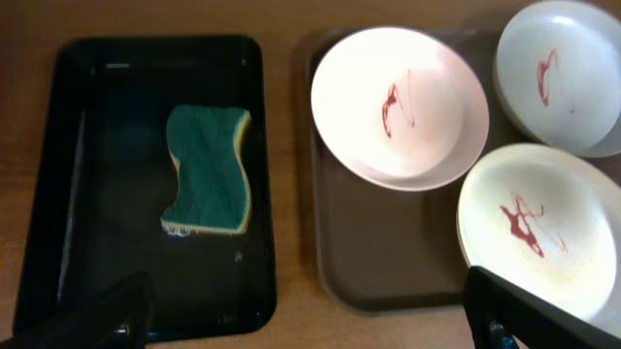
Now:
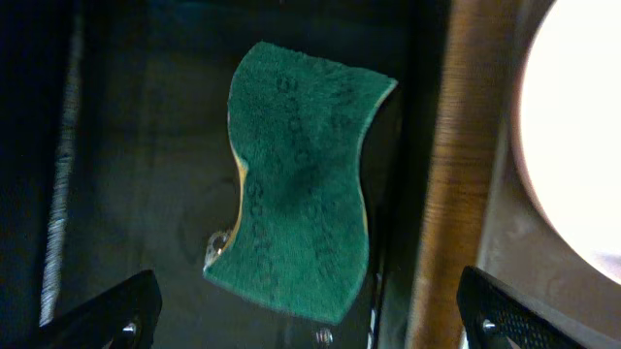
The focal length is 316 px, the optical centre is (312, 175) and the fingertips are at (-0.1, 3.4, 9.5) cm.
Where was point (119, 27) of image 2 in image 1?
[106, 115]
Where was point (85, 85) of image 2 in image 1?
[86, 146]
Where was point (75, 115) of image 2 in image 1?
[80, 161]
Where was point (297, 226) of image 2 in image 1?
[208, 185]
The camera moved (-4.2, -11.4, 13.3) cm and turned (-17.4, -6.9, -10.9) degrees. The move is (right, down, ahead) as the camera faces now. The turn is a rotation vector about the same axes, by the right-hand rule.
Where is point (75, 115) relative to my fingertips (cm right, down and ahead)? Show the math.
In image 1: (80, 161)
Lens distortion: small
Corrected for the turn = (80, 161) rotated by (17.4, 6.9, 10.9) degrees = (134, 24)
Disparity in y = 24 − 115 = -91 px
Pixels from centre = 24 − 175 = -151 px
Depth = (focal length × move down − pixels from centre × move ahead) ÷ disparity = (316 × (-11.4) − (-151) × 13.3) ÷ (-91) = (-3602.4 − (-2008.3)) ÷ (-91) = -1594.1 ÷ (-91) = 17.5 cm
Right of the camera ≈ -13.3 cm
Down from the camera ≈ -3.3 cm
Offset = (right, down, depth) − fingertips = (-13.3, -3.3, 17.5) − (-0.1, 3.4, 9.5) = (-13.2, -6.7, 8.0) cm
Would the fingertips close on that exact spot? no
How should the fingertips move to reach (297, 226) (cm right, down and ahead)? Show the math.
In image 1: (208, 185)
Lens distortion: small
Corrected for the turn = (208, 185) rotated by (17.4, 6.9, 10.9) degrees = (254, 72)
Disparity in y = 72 − 226 = -154 px
Pixels from centre = 72 − 175 = -103 px
Depth = (focal length × move down − pixels from centre × move ahead) ÷ disparity = (316 × (-11.4) − (-103) × 13.3) ÷ (-154) = (-3602.4 − (-1369.9)) ÷ (-154) = -2232.5 ÷ (-154) = 14.5 cm
Right of the camera = (x − centre x) × depth ÷ focal length = (297 − 312) × 14.5 ÷ 316 = -0.7 cm
Down from the camera = (y − centre y) × depth ÷ focal length = (226 − 175) × 14.5 ÷ 316 = 2.3 cm
Offset = (right, down, depth) − fingertips = (-0.7, 2.3, 14.5) − (-0.1, 3.4, 9.5) = (-0.6, -1.1, 5.0) cm
Would the fingertips close on that exact spot? no
